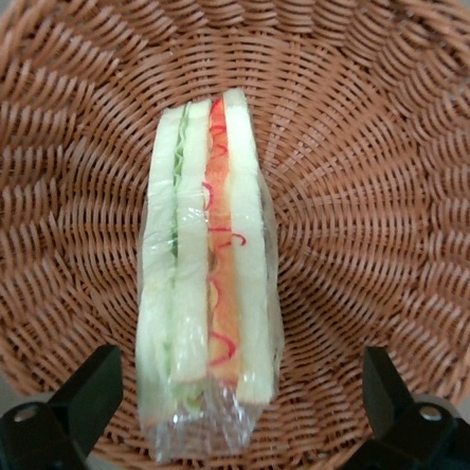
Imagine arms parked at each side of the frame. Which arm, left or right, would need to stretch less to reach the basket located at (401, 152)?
right

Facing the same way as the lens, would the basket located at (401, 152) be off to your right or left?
right

